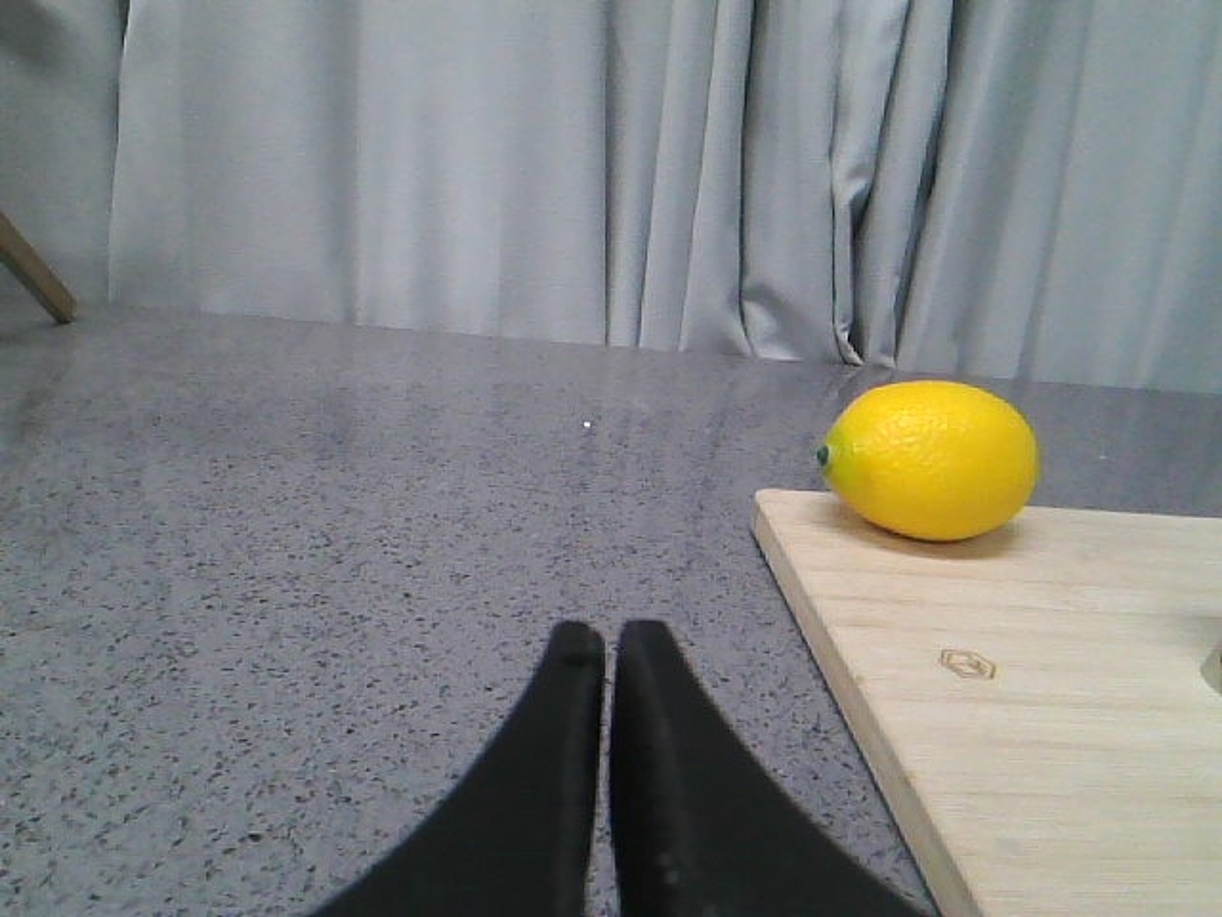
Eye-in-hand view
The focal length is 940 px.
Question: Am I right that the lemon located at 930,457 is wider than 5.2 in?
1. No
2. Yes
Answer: 1

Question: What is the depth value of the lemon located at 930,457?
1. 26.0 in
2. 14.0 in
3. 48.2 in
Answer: 2

